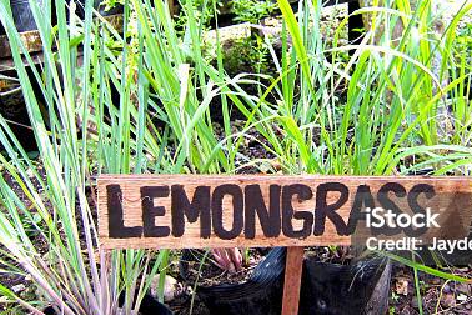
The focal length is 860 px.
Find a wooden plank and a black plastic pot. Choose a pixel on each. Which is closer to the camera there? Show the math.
Wooden plank: at (274, 209), depth: about 93.5 cm
Black plastic pot: at (242, 295), depth: about 116.2 cm
Comparison: 93.5 < 116.2
Closer to the camera: wooden plank
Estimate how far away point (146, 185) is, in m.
0.915
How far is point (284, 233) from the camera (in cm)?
94.4
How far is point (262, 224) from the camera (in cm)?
93.8
